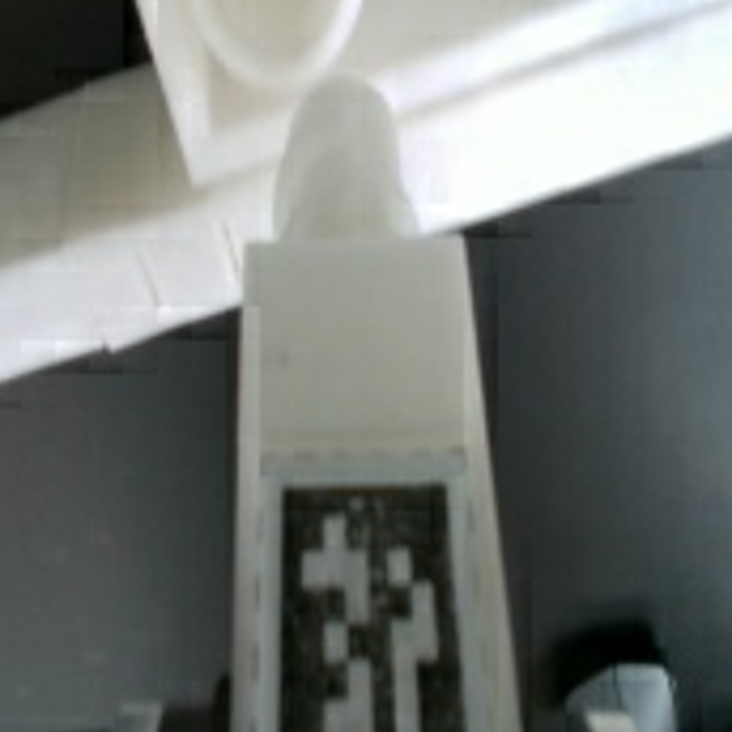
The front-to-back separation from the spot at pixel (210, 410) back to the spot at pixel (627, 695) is 11.4 cm.
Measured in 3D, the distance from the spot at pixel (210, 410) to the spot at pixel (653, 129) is 14.9 cm.
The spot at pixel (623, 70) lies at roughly 13.7 cm from the camera.
